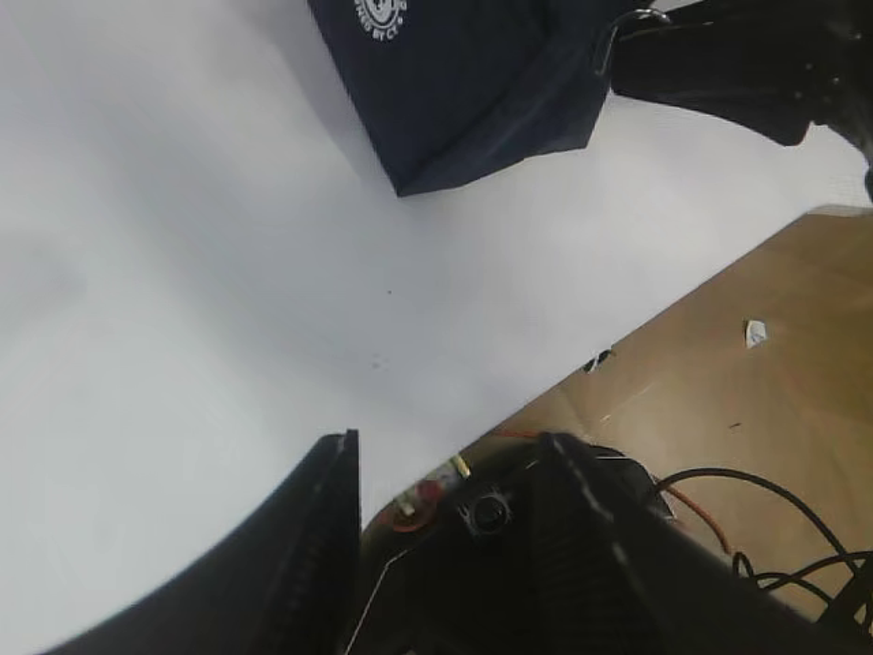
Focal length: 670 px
Q: Going 40 centimeters along the direction the fingers point: short of the bag at pixel (464, 82) still? Write 1 for yes and 0 for no.
A: 0
Q: In camera terms, does the TCP go up or down to point at the bag at pixel (464, 82)?
A: up
